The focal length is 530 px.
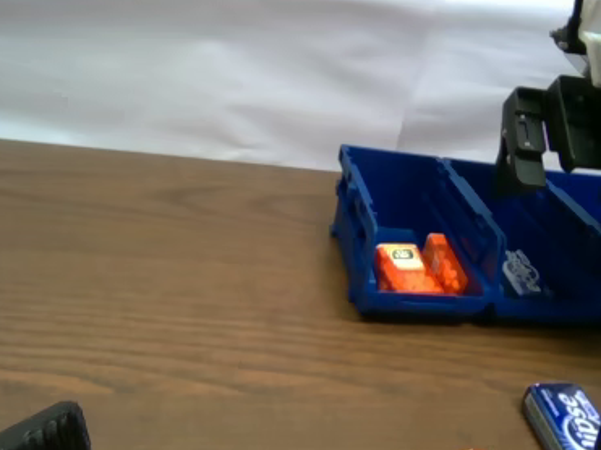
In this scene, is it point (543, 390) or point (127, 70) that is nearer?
point (543, 390)

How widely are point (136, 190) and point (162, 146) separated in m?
0.093

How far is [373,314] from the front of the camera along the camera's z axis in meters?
0.405

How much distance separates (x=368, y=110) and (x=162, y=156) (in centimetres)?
23.8

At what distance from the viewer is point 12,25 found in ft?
1.744

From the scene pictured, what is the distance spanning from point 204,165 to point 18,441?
53.0 cm

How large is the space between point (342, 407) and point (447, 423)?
6.7 cm

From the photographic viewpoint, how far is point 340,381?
0.340m

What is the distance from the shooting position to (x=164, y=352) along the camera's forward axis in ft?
1.124

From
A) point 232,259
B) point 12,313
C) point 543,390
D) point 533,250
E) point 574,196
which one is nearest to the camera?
point 543,390

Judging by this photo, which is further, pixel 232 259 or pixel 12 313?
pixel 232 259

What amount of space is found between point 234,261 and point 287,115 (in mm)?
218

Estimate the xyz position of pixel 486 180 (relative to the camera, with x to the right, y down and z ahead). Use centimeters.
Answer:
(18.4, -4.4, 50.8)

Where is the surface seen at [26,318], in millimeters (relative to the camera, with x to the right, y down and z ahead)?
(-179, 61, 352)

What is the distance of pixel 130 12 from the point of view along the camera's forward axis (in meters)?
0.531

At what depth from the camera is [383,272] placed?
1.344 ft

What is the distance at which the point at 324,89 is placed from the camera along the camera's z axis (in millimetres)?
581

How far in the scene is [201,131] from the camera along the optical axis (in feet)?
1.960

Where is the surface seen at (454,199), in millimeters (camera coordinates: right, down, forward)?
(132, -21, 444)

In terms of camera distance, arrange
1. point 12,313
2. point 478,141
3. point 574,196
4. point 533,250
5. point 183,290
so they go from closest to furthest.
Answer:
point 12,313, point 183,290, point 533,250, point 574,196, point 478,141

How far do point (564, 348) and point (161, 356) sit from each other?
304 mm

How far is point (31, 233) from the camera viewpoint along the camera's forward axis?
437mm

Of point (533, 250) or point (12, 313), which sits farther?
point (533, 250)
